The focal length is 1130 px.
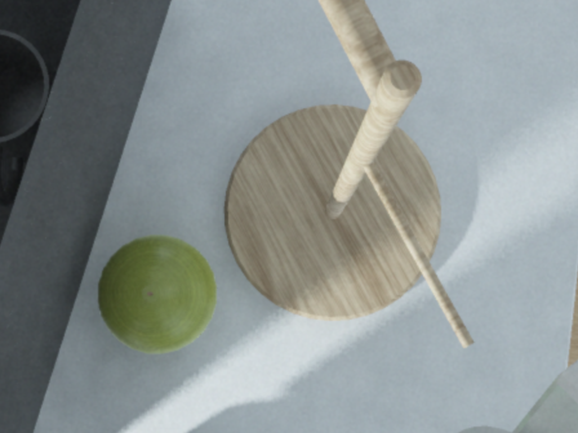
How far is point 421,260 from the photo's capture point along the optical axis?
48.0 centimetres

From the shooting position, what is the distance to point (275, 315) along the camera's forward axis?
0.819 m

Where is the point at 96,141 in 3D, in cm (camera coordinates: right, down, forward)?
(-12.3, -4.8, 72.2)

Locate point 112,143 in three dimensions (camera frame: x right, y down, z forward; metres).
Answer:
(-0.121, -0.050, 0.779)

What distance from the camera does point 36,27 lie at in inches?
32.70

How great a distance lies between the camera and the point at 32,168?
605 millimetres

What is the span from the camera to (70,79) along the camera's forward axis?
23.95 inches

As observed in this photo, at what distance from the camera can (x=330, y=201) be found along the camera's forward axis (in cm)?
70.8

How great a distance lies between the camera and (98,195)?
0.785 m

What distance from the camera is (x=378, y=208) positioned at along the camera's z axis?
0.810m

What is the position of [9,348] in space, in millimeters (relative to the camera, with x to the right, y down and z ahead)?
(-162, 77, 659)

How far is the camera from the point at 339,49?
83.3 cm
